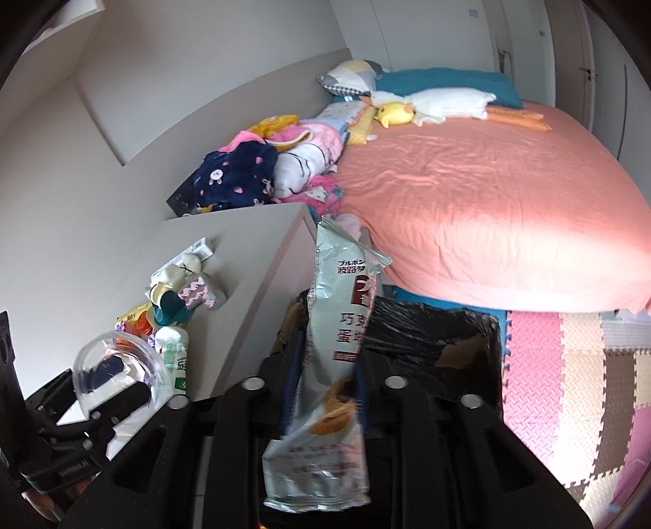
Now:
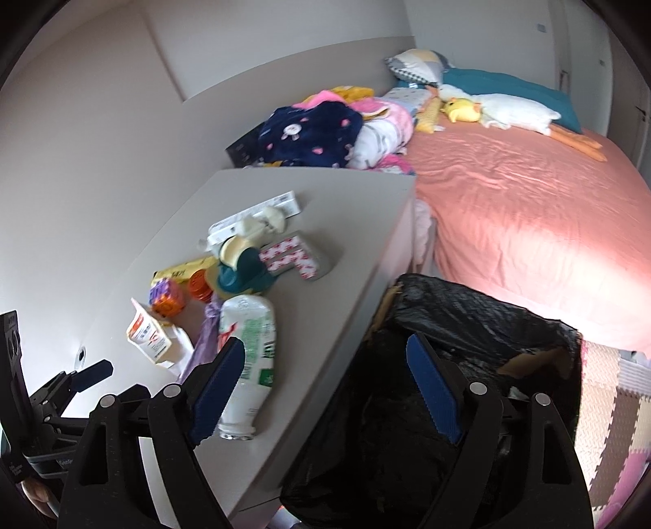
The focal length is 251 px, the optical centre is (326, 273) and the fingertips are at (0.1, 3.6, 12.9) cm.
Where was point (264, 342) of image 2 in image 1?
[178, 358]
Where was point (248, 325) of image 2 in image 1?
[168, 348]
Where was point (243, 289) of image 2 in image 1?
[171, 322]
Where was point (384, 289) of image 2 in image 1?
[287, 306]
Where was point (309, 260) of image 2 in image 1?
[210, 294]
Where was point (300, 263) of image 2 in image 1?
[205, 297]
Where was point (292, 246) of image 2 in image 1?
[200, 285]
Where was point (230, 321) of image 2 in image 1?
[159, 346]
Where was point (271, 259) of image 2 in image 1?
[187, 297]
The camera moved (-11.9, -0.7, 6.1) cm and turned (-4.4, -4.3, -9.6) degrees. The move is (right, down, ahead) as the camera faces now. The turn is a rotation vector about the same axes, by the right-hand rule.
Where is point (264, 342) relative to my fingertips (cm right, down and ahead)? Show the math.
Same point in image 1: (178, 358)
Lens distortion: too large to triangulate
Depth: about 21.4 cm
Right of the camera: about -5.5 cm
Down from the camera: about 6.2 cm
From the fingertips = (right, down, depth) - fingertips = (-5.5, 6.2, 21.4) - (0.1, 3.6, 12.9) = (-5.6, 2.6, 8.5) cm
Between the fingers? no
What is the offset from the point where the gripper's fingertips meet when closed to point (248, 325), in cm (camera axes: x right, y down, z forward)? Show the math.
Same point in image 1: (168, 348)
Lens distortion: too large to triangulate
Depth: about 22.5 cm
Right of the camera: about -7.3 cm
Down from the camera: about 4.9 cm
From the fingertips = (right, down, depth) - fingertips = (-7.3, 4.9, 22.5) - (0.1, 3.6, 12.9) = (-7.4, 1.3, 9.6) cm
Between the fingers? no
